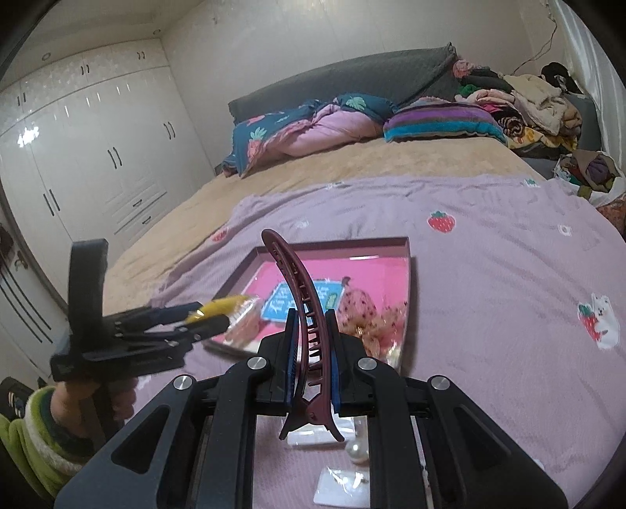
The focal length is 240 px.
The point at 317,102: less than 2000 mm from camera?
yes
Say the depth of the point at 435,274. [mm]
325 mm
the camera and the point at 157,123 less than 3800 mm apart?
yes
Which is farther out, the point at 411,361 or the point at 301,77?
the point at 301,77
Is the point at 440,136 less than 500 mm out from the lens?
no
Camera distance of the point at 146,256 (mm)?
853 mm
